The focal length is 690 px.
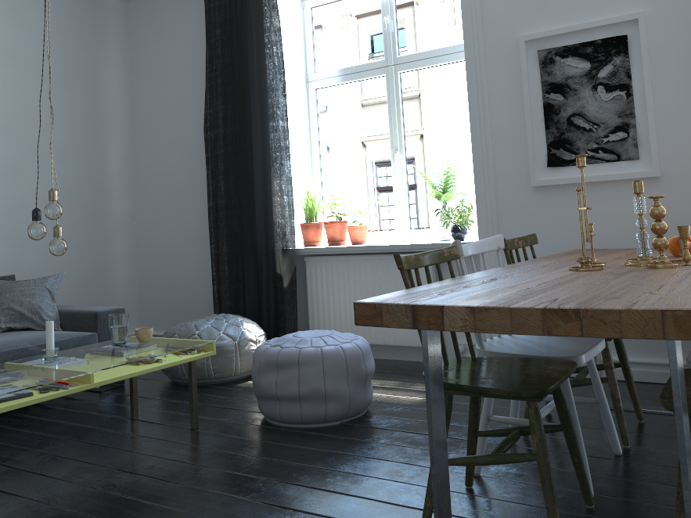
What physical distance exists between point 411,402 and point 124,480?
1.48 m

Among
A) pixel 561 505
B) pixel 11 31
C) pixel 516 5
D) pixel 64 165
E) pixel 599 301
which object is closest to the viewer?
pixel 599 301

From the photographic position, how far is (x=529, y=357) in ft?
7.81

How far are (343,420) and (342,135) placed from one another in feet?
8.38

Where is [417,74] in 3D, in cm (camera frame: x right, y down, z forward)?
(52, -133, 488)

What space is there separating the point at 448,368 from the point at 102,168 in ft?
13.8

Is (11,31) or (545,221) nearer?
(545,221)

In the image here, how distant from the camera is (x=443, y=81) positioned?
477cm

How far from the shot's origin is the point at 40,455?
311 centimetres

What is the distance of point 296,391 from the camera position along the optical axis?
3.26m

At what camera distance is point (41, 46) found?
5122 mm

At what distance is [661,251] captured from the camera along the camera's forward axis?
2390mm

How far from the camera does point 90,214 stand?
18.1 ft

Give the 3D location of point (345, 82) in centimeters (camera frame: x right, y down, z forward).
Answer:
(0, -136, 521)

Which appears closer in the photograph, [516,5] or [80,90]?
[516,5]

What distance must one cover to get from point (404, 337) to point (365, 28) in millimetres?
2320

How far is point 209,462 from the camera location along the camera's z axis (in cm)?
292

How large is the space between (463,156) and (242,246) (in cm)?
173

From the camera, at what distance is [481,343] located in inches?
102

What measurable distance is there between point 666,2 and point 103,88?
4274 millimetres

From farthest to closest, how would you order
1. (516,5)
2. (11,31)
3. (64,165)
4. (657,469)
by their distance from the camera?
(64,165) > (11,31) > (516,5) > (657,469)

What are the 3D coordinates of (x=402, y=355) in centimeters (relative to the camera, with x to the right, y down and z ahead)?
(38, 63, 470)

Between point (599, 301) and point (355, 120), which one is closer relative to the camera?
point (599, 301)
